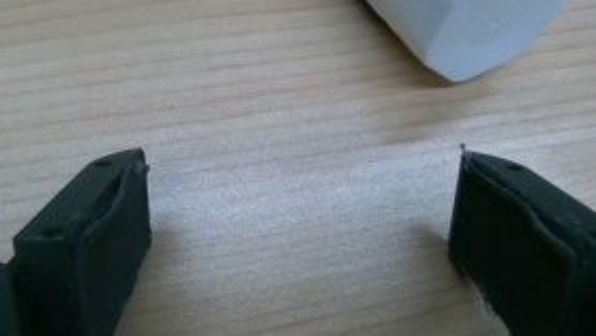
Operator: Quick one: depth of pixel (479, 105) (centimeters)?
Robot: About 12.9 centimeters.
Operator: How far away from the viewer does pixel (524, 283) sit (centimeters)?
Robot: Maybe 7.5 centimeters.
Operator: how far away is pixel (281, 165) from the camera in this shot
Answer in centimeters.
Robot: I'd say 11.6 centimeters.
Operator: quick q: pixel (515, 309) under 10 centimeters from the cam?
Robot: Yes
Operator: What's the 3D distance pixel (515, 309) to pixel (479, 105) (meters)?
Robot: Around 0.066 meters, point to point.
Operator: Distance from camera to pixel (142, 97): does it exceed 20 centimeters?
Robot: No
